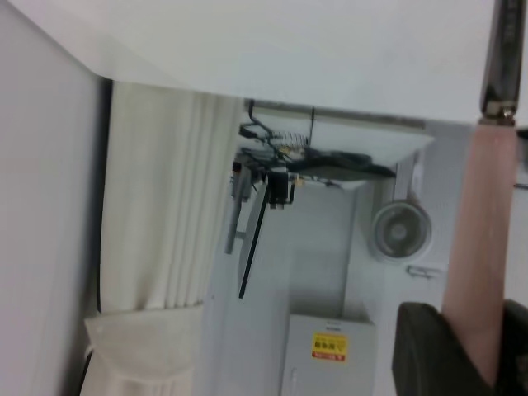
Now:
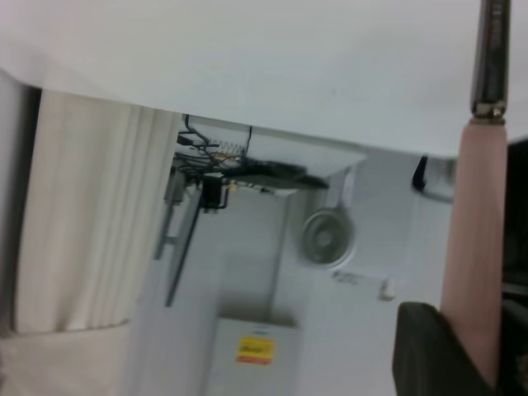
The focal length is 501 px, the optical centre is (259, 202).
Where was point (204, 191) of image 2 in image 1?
[269, 186]
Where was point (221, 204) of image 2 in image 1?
[287, 199]
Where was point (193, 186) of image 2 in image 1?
[259, 181]
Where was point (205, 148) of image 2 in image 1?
[269, 141]
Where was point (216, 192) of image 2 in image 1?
[282, 187]
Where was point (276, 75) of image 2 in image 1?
[330, 43]
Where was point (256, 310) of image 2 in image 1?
[327, 306]
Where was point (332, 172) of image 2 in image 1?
[398, 158]
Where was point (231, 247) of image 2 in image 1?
[300, 243]
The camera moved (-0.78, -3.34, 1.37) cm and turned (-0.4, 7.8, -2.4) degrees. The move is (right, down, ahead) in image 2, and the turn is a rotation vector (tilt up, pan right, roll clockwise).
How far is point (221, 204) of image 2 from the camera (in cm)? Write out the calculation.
In image 1: (287, 199)
Lens distortion: small
Corrected for the turn = (287, 199) rotated by (0.4, -7.8, 2.4) degrees = (219, 195)
Parallax in y = 195 − 204 = -9 px, too small to triangulate
Depth by eye ≈ 203.4 cm
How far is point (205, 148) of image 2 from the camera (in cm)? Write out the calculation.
In image 1: (269, 141)
Lens distortion: small
Corrected for the turn = (269, 141) rotated by (0.4, -7.8, 2.4) degrees = (203, 136)
Parallax in y = 136 − 148 = -12 px
Pixels from centre = 136 − 202 = -66 px
Depth = (focal length × move down − pixels from centre × move ahead) ÷ parallax = (501 × (-3.34) − (-66) × 1.37) ÷ (-12) = (-1673.34 − (-90.42)) ÷ (-12) = -1582.92 ÷ (-12) = 131.9 cm
